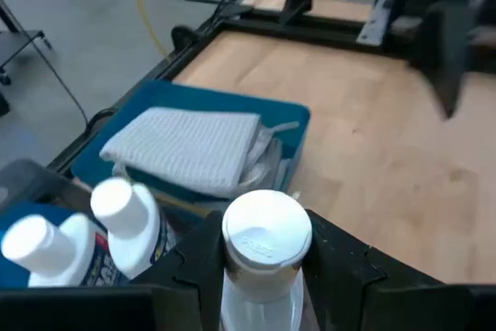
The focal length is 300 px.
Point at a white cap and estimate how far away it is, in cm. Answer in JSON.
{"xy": [38, 247], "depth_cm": 15.9}
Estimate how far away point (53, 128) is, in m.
1.874
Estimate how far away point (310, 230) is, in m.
0.088
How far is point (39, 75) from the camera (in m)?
2.289
